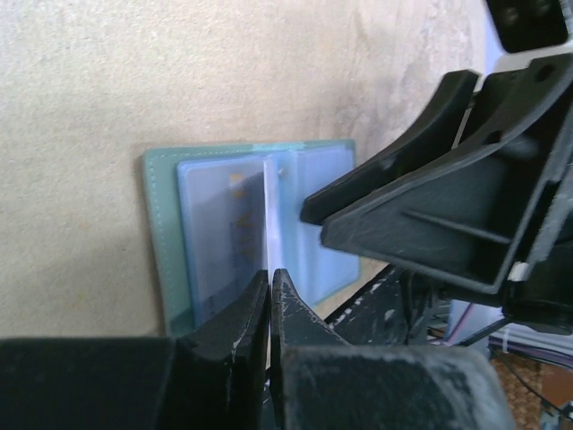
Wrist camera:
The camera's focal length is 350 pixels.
The surface at (256,136) vs the surface at (73,262): is the first one nearer the camera? Answer: No
how far is the surface at (447,80) from the surface at (209,107) in real life Answer: 14 cm
From where this photo was taken, how far away is the surface at (175,288)? Answer: 14 cm
How far away from the viewer does the surface at (96,54) sit? Answer: 12 cm
Estimate the true distance between the surface at (411,289) and the surface at (96,54). Answer: 31 cm
Is the surface at (411,289) farther from the camera than the surface at (447,80), or is it the other way around? Answer: The surface at (411,289)
Quick one: depth of the surface at (209,107)? Answer: 16 cm
